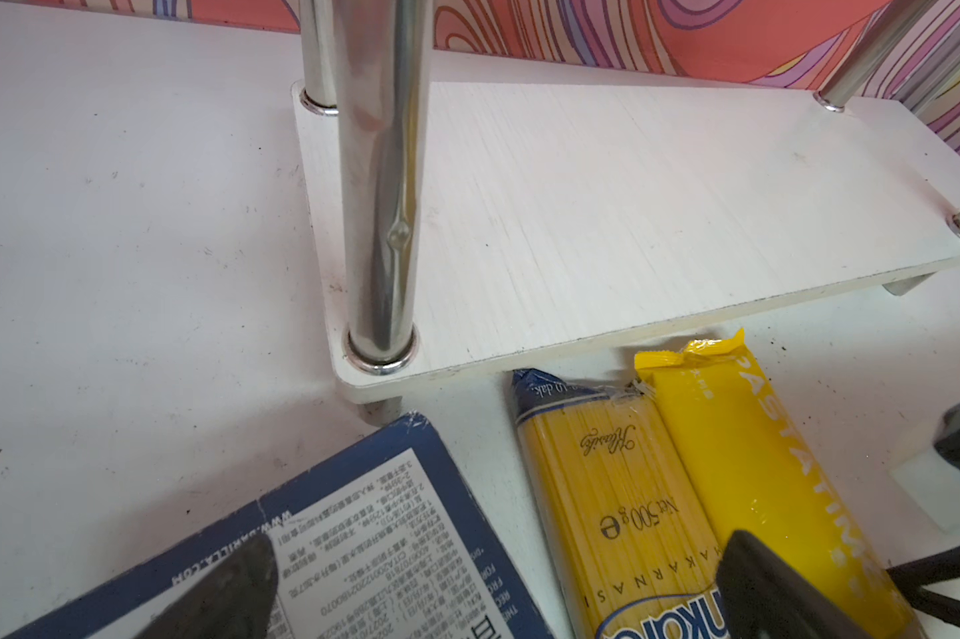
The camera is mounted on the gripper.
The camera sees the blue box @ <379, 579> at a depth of 13.7 cm.
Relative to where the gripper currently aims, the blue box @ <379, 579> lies 3.5 cm to the left and 4.3 cm down.
